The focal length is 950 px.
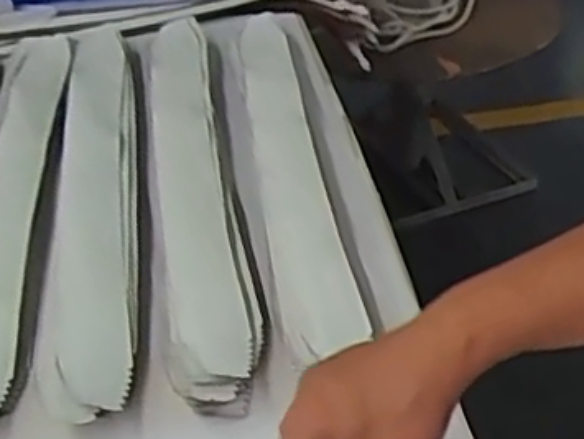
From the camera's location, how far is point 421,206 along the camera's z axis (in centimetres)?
197.8

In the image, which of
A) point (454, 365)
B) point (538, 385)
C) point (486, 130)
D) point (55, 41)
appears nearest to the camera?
point (454, 365)

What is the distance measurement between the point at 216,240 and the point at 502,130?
4.971 feet

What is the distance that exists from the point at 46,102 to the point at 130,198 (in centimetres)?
18.0

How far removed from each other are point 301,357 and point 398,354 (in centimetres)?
22.4

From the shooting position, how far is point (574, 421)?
521 mm

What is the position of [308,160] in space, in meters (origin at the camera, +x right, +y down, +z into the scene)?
(0.015, -0.054, 0.875)

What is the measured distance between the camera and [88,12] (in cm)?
113.1

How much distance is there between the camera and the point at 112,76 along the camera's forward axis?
0.974m

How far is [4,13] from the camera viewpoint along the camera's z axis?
1.118 metres

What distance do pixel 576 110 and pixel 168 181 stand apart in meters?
1.631

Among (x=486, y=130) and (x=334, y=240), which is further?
(x=486, y=130)

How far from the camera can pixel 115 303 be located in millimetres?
720

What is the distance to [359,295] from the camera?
724 millimetres

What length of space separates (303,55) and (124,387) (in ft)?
1.736

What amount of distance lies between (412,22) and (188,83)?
0.989 m

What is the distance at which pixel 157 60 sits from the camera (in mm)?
938

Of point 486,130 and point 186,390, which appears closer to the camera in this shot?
point 186,390

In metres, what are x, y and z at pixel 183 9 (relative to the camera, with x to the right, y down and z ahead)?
(-0.131, -0.255, 1.161)

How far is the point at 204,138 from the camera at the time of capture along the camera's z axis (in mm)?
886

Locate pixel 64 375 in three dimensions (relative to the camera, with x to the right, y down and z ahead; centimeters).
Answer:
(-15.8, 10.9, 66.4)

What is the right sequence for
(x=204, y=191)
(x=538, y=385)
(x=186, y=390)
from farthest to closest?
1. (x=204, y=191)
2. (x=186, y=390)
3. (x=538, y=385)

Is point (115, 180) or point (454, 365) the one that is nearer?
point (454, 365)
